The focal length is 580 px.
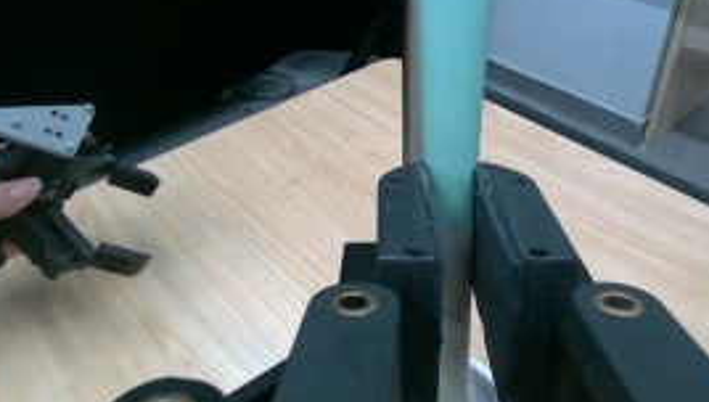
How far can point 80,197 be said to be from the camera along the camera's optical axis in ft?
2.064

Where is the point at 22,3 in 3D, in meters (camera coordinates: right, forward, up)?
(-0.707, 1.267, 0.424)

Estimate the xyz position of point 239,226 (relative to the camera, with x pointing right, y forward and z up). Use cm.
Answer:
(-11.1, 58.0, -2.4)

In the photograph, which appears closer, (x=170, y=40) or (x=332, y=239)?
(x=332, y=239)

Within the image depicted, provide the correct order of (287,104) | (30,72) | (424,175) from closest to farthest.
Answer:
(424,175) < (287,104) < (30,72)

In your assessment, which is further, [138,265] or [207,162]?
[207,162]

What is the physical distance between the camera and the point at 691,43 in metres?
1.402

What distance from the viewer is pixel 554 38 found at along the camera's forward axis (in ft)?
5.504

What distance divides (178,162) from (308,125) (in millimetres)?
156

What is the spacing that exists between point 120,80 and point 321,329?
1590 millimetres

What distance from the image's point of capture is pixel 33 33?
51.63 inches

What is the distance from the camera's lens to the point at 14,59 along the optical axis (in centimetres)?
131.4

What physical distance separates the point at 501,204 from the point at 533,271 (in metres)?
0.016

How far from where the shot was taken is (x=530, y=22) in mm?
1714

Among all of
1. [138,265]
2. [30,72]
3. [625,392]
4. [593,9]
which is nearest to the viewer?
[625,392]

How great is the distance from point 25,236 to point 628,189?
54.4cm

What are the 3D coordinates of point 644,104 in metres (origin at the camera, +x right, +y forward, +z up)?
(0.826, 1.561, 0.274)

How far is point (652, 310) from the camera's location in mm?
66

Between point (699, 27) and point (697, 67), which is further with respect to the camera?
point (697, 67)

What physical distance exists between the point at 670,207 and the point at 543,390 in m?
0.560

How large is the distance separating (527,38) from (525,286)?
6.025 ft

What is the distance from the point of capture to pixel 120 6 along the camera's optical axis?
1.412 meters

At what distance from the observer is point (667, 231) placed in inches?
20.90
